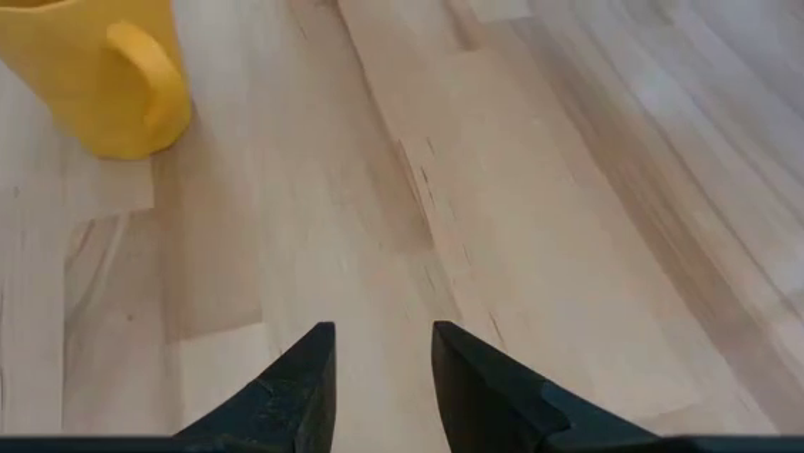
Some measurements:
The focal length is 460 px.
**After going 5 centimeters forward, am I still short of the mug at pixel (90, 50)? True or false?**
true

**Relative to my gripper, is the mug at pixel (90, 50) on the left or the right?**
left

